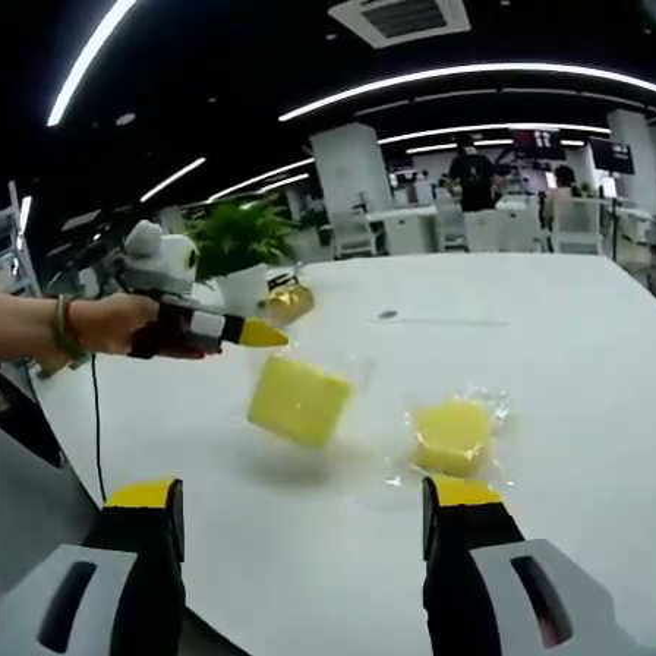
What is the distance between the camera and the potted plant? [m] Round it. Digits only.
0.80
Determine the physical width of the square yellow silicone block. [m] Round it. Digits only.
0.09
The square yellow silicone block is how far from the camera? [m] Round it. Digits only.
0.31
